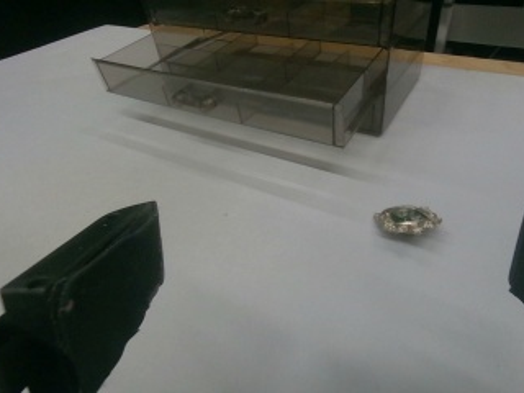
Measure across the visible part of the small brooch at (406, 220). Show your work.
True span ≈ 3.7 cm
Edge pixels: (375, 220), (441, 220)
Span in the image = 441 - 375 = 66 px
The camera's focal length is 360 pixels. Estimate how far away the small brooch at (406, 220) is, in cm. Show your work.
Depth = focal length × true span / span in the image = 360 × 3.7 / 66 = 20.2 cm
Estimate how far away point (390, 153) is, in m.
0.276
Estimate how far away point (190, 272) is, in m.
0.199
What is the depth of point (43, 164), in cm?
29.2
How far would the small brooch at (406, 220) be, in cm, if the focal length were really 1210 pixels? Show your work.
Depth = focal length × true span / span in the image = 1210 × 3.7 / 66 = 67.8 cm
